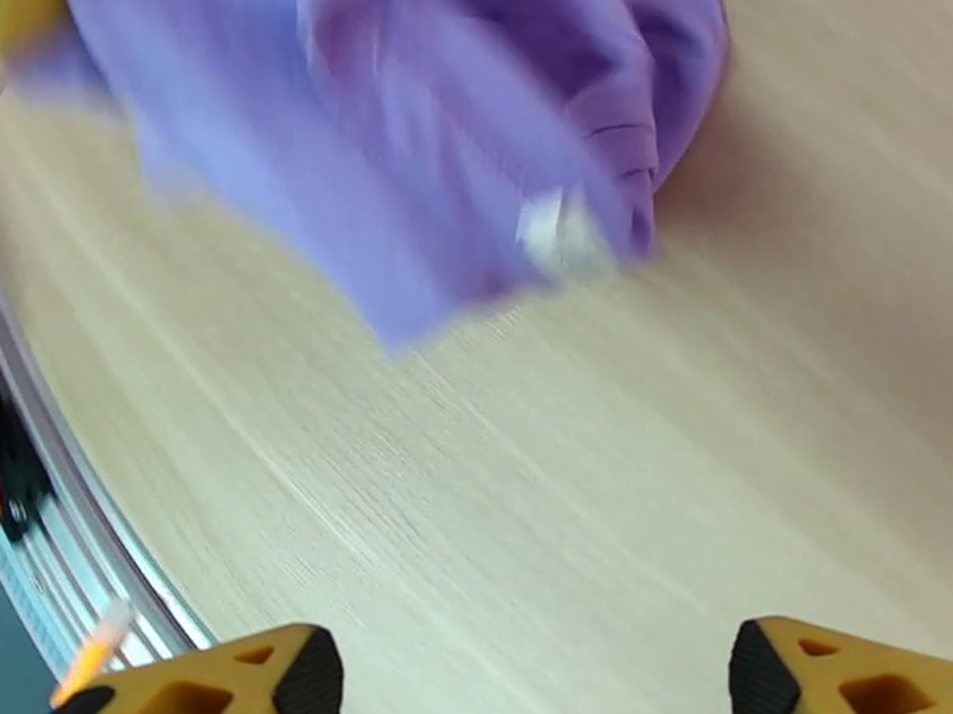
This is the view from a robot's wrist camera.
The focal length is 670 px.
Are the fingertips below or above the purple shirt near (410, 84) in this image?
below
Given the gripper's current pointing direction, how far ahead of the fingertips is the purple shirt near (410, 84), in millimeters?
100
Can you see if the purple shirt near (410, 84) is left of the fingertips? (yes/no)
yes
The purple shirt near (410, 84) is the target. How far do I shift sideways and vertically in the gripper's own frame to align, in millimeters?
left 30 / up 68
